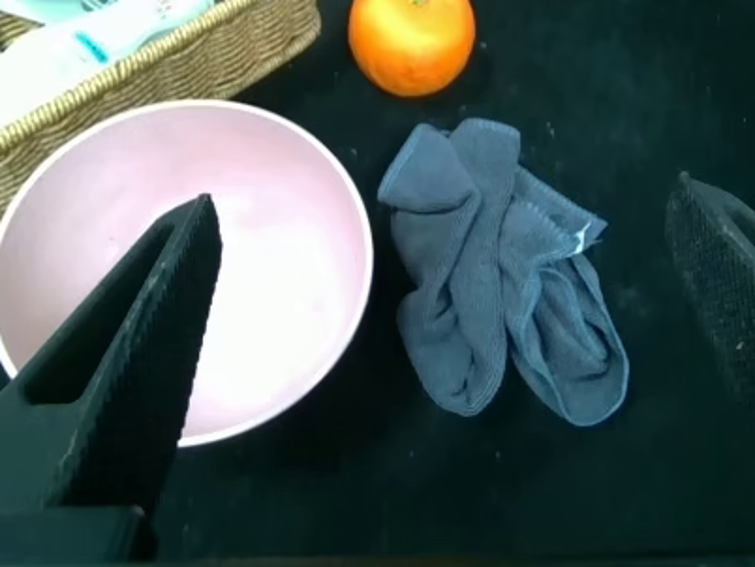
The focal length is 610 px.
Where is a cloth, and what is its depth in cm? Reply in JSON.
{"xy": [509, 297], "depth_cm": 26.4}
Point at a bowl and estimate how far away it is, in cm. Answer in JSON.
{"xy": [265, 267], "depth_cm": 30.4}
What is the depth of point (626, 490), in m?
0.282
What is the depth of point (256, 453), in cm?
27.6
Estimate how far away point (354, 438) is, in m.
0.282
